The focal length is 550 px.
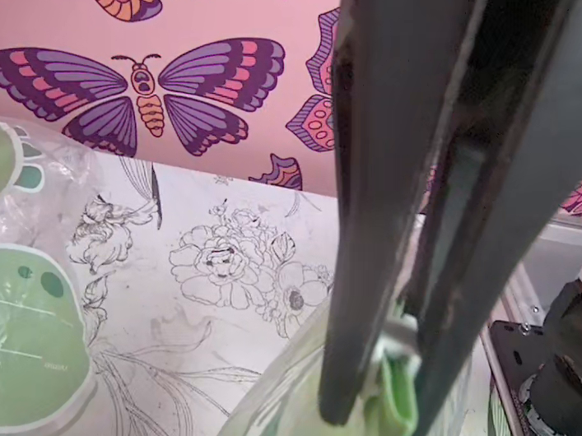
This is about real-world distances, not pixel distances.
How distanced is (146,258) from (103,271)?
0.133 ft

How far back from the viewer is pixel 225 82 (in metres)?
0.644

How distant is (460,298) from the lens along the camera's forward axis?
0.287 feet

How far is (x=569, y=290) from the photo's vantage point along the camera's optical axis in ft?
1.431

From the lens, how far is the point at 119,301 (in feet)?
1.694

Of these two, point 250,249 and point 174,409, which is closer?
point 174,409

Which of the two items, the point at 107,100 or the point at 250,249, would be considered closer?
the point at 250,249

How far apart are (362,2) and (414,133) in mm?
20

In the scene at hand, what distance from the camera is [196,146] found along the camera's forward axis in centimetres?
69.6

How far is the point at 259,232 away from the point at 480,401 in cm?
27.5

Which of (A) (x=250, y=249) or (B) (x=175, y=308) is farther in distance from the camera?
(A) (x=250, y=249)

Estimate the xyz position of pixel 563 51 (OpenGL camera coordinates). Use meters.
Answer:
(0.040, 0.023, -0.076)

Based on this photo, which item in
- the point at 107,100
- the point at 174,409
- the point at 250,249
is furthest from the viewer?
the point at 107,100

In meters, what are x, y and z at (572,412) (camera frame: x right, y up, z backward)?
(0.242, -0.155, -0.463)

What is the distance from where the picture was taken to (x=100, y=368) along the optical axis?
0.467m

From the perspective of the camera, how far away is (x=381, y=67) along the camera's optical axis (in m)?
0.083

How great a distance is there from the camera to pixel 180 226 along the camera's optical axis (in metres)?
0.599

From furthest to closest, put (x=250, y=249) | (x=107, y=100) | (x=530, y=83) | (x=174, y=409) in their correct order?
(x=107, y=100) > (x=250, y=249) > (x=174, y=409) > (x=530, y=83)

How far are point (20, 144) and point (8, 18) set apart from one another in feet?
0.818

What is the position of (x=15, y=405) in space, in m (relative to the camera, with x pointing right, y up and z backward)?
(-0.161, -0.103, -0.358)

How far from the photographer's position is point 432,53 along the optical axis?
8.1cm

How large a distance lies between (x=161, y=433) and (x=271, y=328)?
12.9 centimetres

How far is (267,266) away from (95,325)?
0.551 feet
